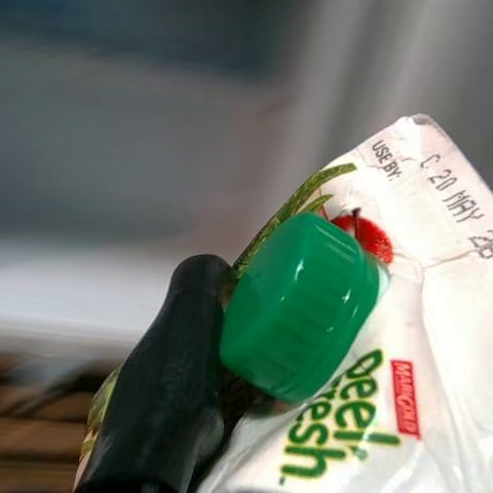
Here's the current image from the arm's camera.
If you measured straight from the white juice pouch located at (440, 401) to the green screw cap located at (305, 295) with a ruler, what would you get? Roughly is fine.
1 inch

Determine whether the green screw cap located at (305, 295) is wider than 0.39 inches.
yes

